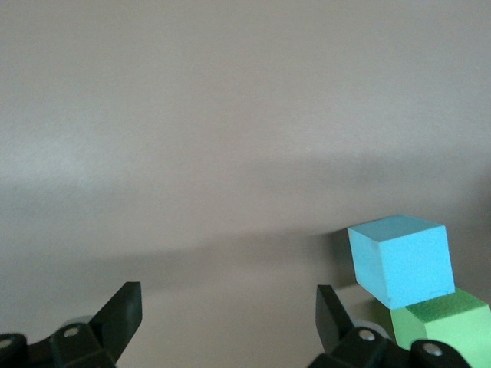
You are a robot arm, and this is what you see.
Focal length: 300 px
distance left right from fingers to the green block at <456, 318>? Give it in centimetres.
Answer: 18.7 centimetres right
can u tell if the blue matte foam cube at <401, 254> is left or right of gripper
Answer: right
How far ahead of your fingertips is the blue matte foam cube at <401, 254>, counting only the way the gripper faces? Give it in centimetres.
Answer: 7.4 centimetres
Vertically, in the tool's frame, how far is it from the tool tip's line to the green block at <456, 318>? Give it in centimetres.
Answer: 5.6 centimetres down
